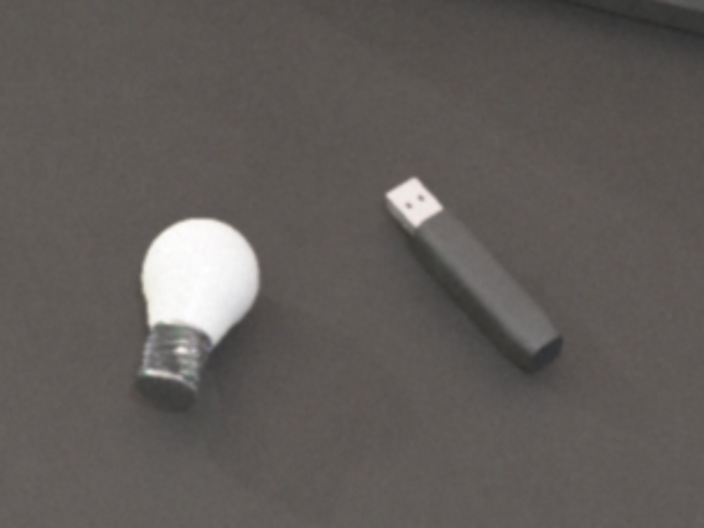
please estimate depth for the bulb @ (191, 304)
458 mm
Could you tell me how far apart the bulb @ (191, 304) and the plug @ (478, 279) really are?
63 mm
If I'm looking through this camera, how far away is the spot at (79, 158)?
506 mm
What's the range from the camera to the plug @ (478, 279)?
471 mm
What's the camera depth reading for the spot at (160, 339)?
456 mm
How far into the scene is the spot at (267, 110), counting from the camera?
513 mm
